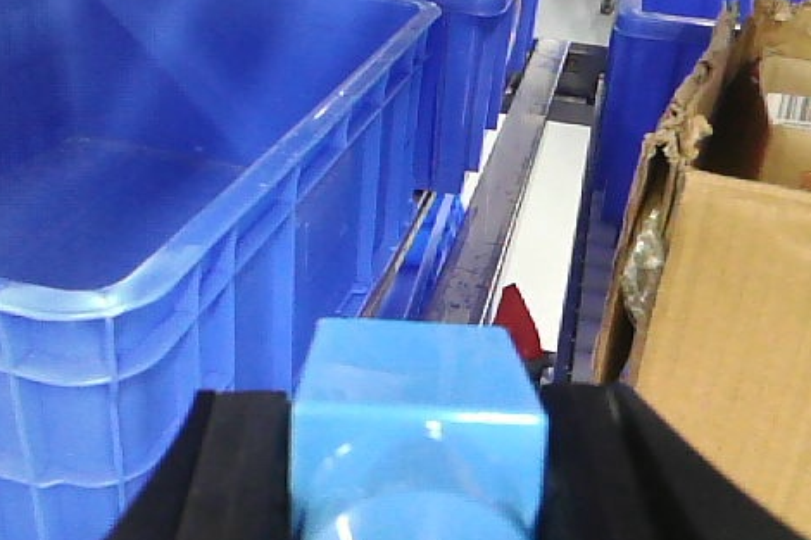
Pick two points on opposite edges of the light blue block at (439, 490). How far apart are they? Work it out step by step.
Physical size: about 2.9 cm
Edges: (289, 490), (542, 490)
Apparent size = 542 - 289 = 253 px
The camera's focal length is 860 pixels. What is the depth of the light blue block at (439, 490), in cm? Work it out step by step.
Distance = focal length * physical size / apparent size = 860 * 2.9 / 253 = 9.9 cm
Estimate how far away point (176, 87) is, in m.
0.698
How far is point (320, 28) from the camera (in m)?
0.640
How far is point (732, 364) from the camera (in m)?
0.320
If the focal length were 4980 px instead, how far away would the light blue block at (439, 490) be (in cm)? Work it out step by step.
Distance = focal length * physical size / apparent size = 4980 * 2.9 / 253 = 57.1 cm
